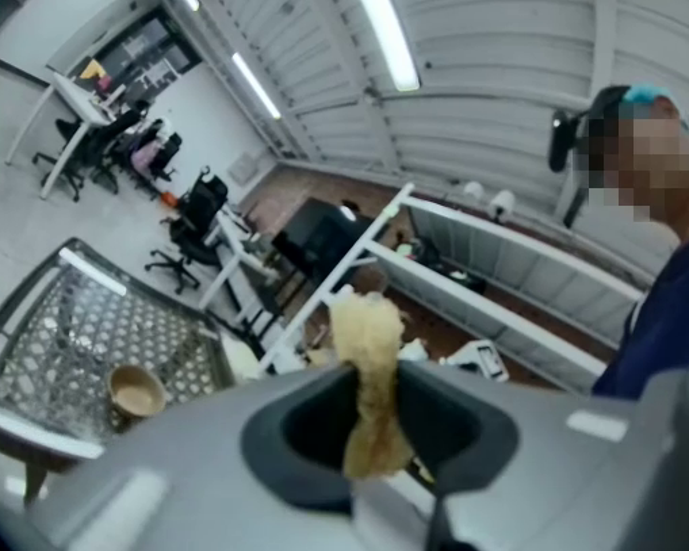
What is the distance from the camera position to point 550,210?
124.8cm

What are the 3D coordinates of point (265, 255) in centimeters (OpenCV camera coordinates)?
(-90.0, -22.3, 228.5)

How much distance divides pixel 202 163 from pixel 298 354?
4.464 metres

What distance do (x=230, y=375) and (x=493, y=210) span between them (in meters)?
1.499

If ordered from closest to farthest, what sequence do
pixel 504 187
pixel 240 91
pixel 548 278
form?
1. pixel 548 278
2. pixel 504 187
3. pixel 240 91

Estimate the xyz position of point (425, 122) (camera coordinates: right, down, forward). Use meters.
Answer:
(0.749, -1.482, 1.551)

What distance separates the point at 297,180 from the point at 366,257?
9.305 ft

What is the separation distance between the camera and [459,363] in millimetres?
244

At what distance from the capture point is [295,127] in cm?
292.9

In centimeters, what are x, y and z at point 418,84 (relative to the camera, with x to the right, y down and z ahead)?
(45.2, -126.1, 95.4)

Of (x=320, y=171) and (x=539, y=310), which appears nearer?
(x=539, y=310)

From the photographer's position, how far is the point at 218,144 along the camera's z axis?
348.2 cm

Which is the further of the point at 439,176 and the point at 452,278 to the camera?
the point at 439,176

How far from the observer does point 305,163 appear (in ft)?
11.407

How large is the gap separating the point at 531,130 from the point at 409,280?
149.7cm

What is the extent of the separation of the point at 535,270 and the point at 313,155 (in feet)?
12.191

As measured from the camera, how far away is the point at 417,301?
1.495 metres

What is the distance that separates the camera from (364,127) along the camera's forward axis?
215.4cm

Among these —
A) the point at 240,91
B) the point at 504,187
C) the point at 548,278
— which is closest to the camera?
the point at 548,278

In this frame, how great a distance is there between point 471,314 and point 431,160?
1.787 m

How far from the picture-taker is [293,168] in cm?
390.2

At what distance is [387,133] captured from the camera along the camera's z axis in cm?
194.8

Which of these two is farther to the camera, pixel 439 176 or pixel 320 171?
pixel 320 171
